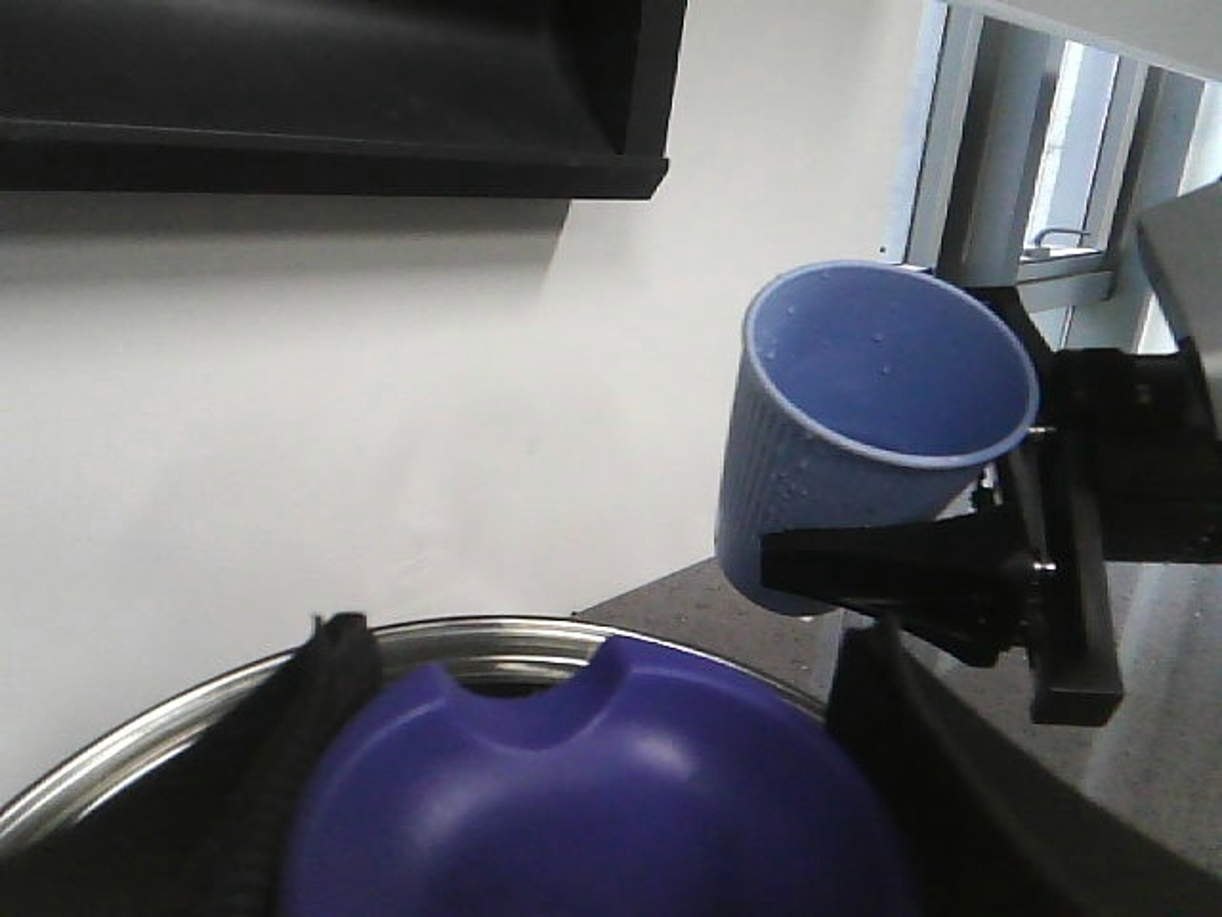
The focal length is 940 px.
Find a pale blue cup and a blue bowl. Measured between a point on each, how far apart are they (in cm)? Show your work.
Pale blue cup: pixel (884, 386), depth ≈ 30.3 cm
Blue bowl: pixel (646, 788), depth ≈ 9.7 cm
Difference across the image ≈ 9.7 cm
Depth difference = 30.3 - 9.7 = 20.6 cm
Distance = sqrt(difference across the image^2 + depth difference^2) = sqrt(9.7^2 + 20.6^2) = 22.8 cm
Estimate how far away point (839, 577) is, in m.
0.272
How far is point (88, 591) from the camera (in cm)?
42.7
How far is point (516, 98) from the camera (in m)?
0.454
